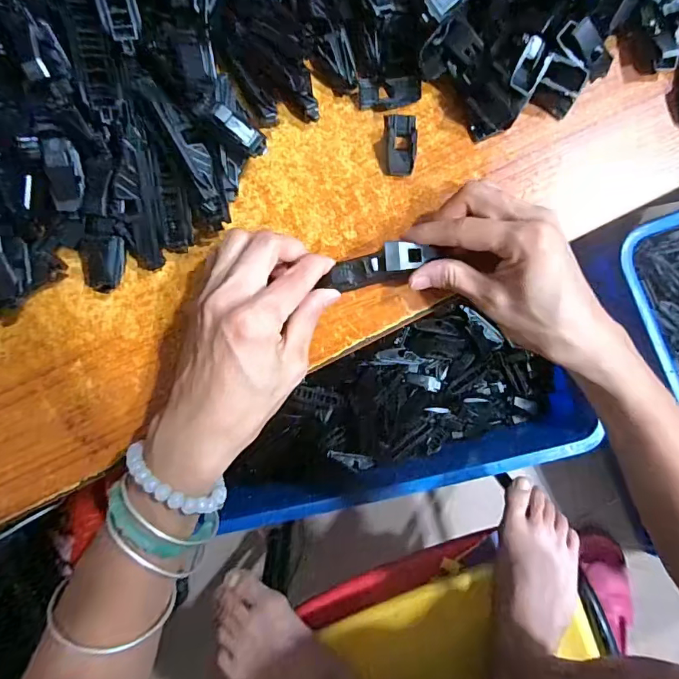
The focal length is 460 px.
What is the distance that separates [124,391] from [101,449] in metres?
0.04

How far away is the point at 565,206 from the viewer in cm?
28.9

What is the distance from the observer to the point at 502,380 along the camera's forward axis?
2.214 ft

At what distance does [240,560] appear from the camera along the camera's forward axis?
88.3 cm

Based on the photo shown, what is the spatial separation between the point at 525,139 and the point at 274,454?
0.51 m

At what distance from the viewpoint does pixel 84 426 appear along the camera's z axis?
0.981 feet

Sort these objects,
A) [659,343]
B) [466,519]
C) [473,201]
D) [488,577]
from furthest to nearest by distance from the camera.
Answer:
[466,519]
[659,343]
[488,577]
[473,201]

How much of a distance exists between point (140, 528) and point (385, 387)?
16.73 inches

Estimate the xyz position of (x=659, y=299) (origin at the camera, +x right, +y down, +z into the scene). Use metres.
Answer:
(0.451, -0.059, 0.615)

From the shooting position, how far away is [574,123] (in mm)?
287

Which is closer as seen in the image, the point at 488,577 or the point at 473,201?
the point at 473,201

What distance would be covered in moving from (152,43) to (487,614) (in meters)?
0.56

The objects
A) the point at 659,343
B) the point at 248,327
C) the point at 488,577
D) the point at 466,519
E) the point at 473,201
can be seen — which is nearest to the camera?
the point at 248,327

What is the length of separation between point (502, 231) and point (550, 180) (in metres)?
0.09

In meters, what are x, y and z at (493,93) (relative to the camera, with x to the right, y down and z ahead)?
(0.099, -0.158, 0.271)

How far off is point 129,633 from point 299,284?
0.668ft

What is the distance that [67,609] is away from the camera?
272 mm

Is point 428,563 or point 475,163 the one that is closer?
point 475,163

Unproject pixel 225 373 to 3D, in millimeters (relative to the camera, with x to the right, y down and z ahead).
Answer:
(-54, 14, 234)

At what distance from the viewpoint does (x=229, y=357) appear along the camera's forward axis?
9.12 inches

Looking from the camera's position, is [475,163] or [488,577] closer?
[475,163]

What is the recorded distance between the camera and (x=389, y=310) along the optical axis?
293 millimetres

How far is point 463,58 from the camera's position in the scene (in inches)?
10.47
